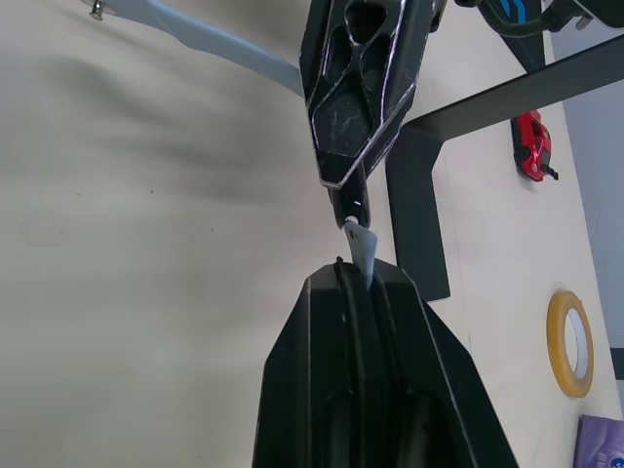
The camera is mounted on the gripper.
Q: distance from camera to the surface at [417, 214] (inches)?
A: roughly 10.6 inches
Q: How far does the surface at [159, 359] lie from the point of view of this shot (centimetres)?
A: roughly 13.6 centimetres
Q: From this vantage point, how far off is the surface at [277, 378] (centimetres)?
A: roughly 6.4 centimetres
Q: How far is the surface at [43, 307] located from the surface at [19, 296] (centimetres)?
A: roughly 0.7 centimetres
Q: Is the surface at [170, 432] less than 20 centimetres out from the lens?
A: yes
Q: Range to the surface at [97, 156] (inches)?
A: roughly 5.3 inches
